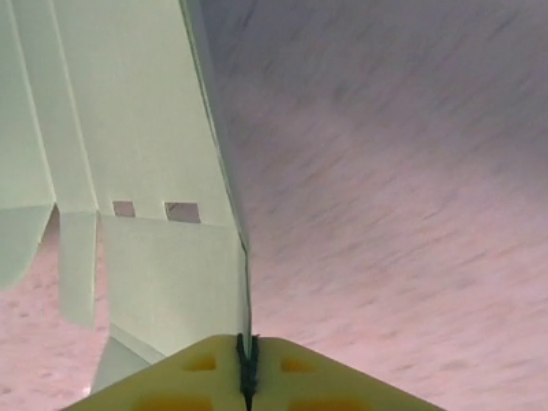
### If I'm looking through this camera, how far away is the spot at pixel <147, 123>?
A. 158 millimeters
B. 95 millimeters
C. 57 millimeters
A

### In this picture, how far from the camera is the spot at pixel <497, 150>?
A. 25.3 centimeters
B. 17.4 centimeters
A

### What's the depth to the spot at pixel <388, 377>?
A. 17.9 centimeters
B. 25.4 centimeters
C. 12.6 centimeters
B

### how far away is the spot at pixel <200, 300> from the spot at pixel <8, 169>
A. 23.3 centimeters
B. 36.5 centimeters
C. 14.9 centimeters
C

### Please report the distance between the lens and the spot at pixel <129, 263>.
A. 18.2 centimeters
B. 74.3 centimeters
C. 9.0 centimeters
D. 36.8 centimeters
A

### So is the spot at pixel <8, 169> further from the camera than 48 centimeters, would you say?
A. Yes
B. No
B

